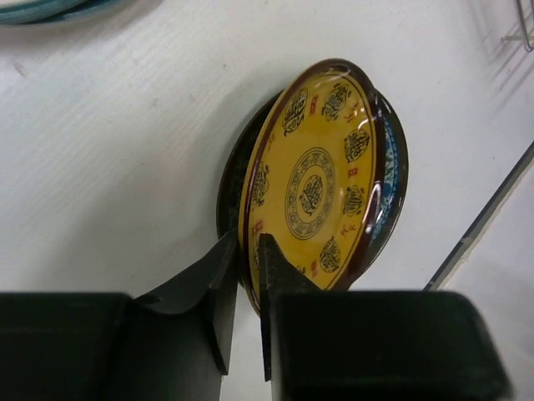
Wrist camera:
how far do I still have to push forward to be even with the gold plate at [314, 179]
~5.7 cm.
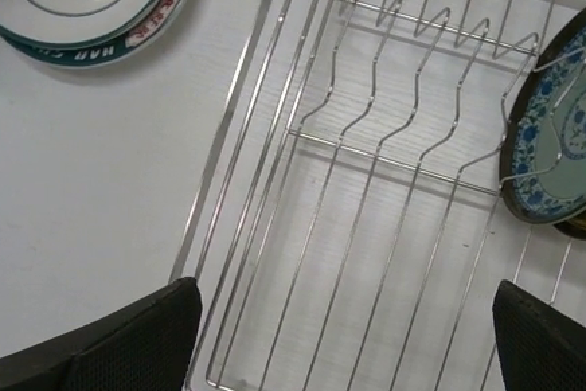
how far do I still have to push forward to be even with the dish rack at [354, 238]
~17.3 cm.
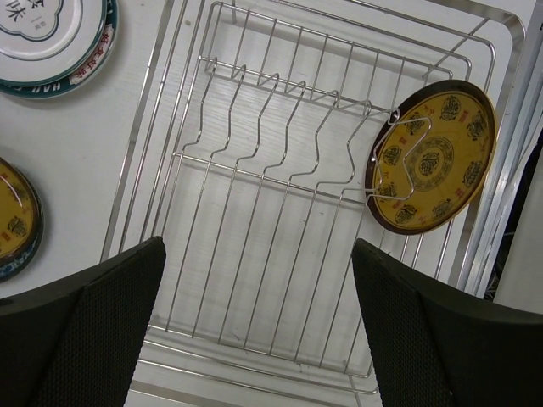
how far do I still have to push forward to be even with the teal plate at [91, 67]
~26.3 cm.
